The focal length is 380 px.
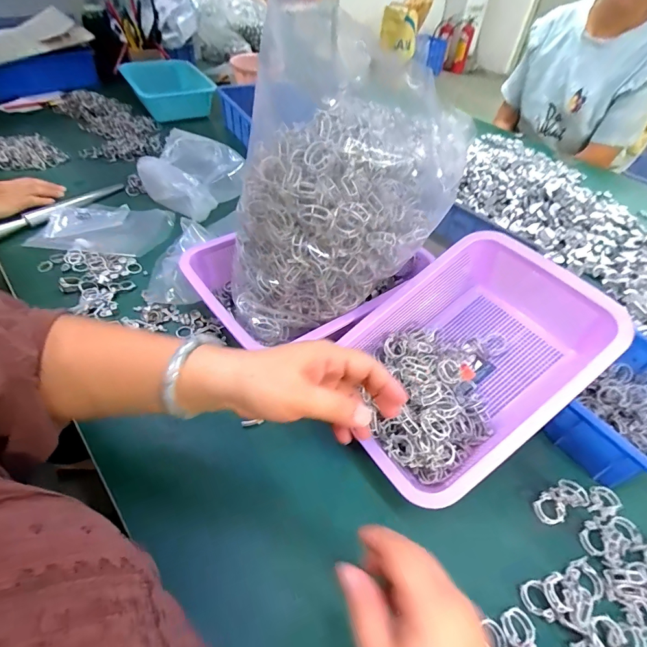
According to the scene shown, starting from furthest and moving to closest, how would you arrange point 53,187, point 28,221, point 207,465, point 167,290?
1. point 53,187
2. point 28,221
3. point 167,290
4. point 207,465

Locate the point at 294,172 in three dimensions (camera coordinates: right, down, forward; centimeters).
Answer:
(-2.5, -12.9, 32.9)

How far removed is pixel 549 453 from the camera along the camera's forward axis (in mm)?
436

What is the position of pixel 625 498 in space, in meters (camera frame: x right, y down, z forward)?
(0.318, 0.184, 0.405)

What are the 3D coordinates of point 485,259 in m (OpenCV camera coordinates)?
(0.189, -0.074, 0.449)

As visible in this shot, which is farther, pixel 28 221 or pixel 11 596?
pixel 28 221

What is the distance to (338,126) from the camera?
34.3cm

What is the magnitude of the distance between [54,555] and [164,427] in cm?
19.9

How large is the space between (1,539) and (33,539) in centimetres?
1.5

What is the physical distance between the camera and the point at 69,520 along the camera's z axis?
23.5 centimetres

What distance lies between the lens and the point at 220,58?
1.26m

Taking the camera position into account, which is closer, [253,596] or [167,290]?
[253,596]

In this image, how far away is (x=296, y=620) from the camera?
0.34m

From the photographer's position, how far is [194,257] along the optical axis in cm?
49.8

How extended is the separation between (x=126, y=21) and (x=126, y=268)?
0.65 metres

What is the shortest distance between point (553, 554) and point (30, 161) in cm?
99.3

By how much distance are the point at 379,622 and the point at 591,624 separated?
0.22 m

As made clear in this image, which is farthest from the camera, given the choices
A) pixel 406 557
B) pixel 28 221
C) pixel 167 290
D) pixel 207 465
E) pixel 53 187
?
pixel 53 187

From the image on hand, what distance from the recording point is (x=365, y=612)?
221mm

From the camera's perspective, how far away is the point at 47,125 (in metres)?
0.83

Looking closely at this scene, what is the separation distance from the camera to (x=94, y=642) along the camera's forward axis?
0.20m

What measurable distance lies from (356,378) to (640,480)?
375 millimetres

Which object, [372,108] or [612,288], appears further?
[372,108]
